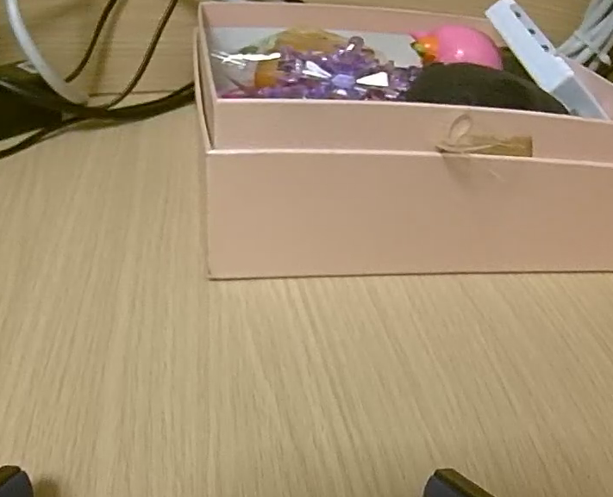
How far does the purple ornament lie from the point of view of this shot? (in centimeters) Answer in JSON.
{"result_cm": 27.0}
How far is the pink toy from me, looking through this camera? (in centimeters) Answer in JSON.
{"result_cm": 31.9}
